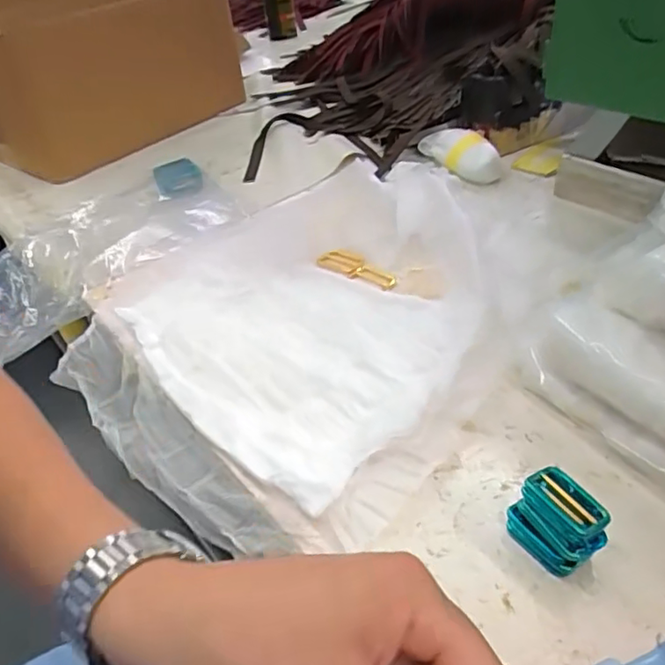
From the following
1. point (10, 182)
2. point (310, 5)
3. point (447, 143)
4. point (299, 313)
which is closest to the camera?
point (299, 313)

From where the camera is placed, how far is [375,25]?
1026 mm

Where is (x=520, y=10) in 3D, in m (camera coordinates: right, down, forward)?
(0.301, -0.515, 0.931)

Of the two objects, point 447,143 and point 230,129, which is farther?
point 230,129

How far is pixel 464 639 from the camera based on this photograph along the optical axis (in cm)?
22.1

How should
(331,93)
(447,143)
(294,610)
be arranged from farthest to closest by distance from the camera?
(331,93)
(447,143)
(294,610)

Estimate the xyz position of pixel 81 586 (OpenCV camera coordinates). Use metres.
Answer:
(-0.099, 0.100, 0.232)

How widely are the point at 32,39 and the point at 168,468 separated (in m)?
1.055

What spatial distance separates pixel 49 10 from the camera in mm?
1022

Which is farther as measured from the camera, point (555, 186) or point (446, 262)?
point (555, 186)

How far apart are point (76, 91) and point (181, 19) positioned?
42.9 centimetres

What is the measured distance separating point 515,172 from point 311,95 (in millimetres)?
426

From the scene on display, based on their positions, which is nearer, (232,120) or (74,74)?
(232,120)

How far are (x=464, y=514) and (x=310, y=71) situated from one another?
924 mm

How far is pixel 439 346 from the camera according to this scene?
1.503 feet

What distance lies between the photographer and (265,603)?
21.2 cm

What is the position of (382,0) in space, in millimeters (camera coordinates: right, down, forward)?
(90, -602, 1056)

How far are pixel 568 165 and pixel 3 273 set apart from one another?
63.1 cm

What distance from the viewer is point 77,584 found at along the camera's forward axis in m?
0.233

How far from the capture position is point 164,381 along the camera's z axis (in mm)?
470

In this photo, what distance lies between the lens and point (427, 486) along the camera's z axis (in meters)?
0.373

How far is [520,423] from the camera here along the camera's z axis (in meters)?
0.414

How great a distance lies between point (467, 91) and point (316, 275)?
0.339 m
